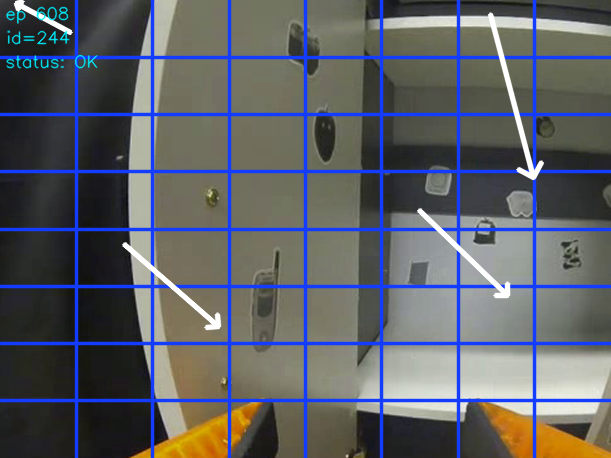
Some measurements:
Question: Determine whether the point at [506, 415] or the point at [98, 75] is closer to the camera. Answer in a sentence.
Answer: Between the point at [506, 415] and the point at [98, 75], the lens is nearest to the point at [506, 415].

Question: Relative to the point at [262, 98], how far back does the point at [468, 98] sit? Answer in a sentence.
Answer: The range offset of the point at [468, 98] beyond the point at [262, 98] is 37.5 centimetres.

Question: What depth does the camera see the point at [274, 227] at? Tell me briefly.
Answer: The point at [274, 227] is at a depth of 22.1 centimetres.

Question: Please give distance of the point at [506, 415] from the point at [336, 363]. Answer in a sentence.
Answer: A string stretched from the point at [506, 415] to the point at [336, 363] would measure 23.4 centimetres.

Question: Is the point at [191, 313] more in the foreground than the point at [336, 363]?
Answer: yes

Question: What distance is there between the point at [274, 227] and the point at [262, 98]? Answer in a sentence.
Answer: The vector from the point at [274, 227] to the point at [262, 98] has a length of 7.9 centimetres.

